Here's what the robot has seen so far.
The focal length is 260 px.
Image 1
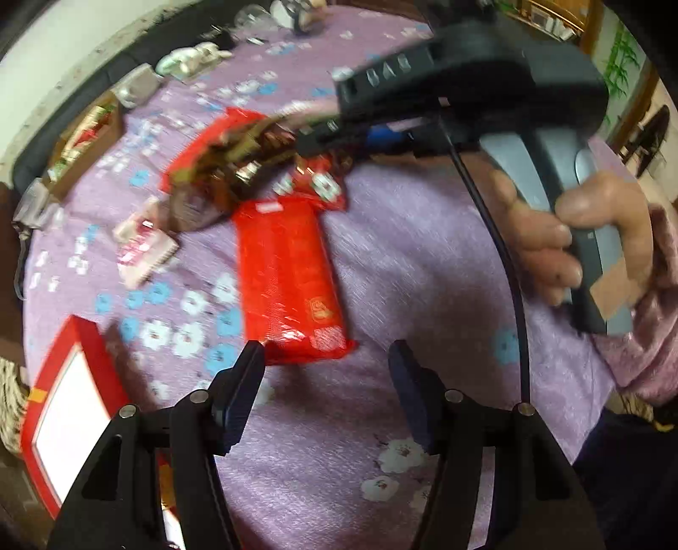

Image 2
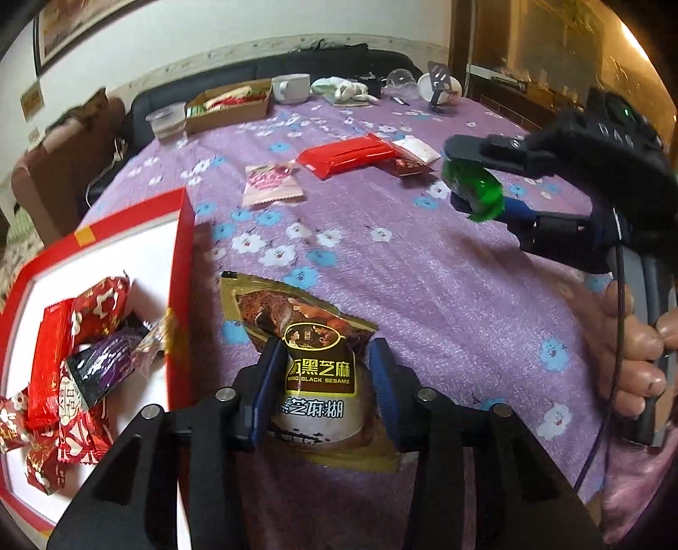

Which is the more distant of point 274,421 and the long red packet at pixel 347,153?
the long red packet at pixel 347,153
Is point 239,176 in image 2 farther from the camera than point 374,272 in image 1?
yes
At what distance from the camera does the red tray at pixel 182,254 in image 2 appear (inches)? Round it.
6 in
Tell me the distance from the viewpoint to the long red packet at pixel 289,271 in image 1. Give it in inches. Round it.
6 in
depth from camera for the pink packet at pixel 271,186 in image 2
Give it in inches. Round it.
9 in
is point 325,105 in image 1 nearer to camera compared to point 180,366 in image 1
no
